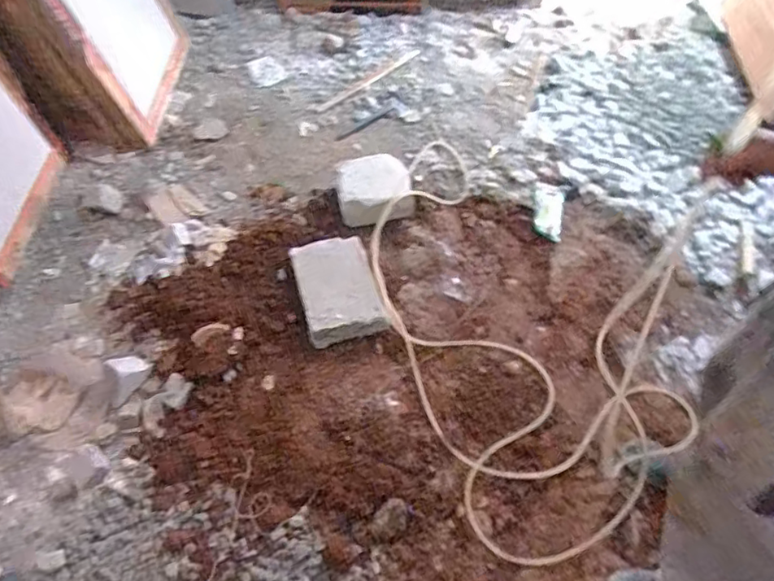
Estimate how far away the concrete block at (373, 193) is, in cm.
180.4
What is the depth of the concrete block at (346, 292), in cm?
159.2
